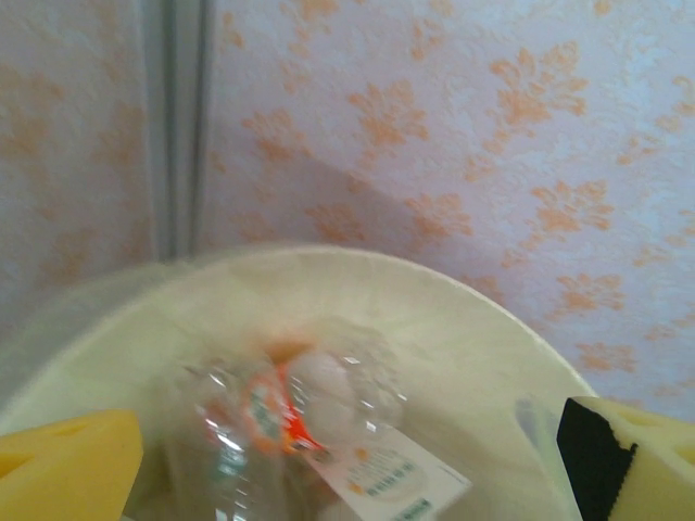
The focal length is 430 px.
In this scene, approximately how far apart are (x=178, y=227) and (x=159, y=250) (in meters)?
0.04

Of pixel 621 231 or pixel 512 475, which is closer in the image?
pixel 512 475

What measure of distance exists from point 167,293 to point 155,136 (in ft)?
0.63

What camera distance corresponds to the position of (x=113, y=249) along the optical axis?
35.7 centimetres

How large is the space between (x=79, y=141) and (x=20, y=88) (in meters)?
0.06

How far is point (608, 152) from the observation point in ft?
0.86

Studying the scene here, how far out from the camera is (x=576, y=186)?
285 mm

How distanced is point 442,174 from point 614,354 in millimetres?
248

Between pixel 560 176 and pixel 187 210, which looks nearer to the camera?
pixel 560 176

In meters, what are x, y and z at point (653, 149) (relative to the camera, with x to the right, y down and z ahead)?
(0.184, -0.067, 0.251)

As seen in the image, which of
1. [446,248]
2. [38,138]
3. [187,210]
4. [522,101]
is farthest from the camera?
[187,210]

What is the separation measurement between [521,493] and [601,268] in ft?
0.62

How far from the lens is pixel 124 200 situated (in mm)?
337

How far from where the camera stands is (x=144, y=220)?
0.39 m

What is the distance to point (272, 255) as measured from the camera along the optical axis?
0.679 ft

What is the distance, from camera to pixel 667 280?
1.036ft

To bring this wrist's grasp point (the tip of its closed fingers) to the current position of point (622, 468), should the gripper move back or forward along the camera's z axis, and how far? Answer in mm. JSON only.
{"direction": "back", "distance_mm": 22}

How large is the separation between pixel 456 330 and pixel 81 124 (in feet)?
0.83

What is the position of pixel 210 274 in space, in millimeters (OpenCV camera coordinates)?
(-60, 6, 194)

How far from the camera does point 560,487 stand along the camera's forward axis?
0.21 metres

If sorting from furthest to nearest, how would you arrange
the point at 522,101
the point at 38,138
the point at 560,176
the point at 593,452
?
the point at 560,176, the point at 522,101, the point at 38,138, the point at 593,452

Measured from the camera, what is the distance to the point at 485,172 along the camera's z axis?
29.9 cm

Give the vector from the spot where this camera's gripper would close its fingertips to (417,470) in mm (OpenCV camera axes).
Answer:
(41, 83, 145)

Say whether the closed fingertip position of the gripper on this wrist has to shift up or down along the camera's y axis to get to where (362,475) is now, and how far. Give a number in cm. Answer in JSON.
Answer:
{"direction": "down", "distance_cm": 8.5}

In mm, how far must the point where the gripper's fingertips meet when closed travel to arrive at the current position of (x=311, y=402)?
162

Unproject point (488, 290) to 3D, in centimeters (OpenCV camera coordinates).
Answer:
(13.2, 2.6, 38.6)
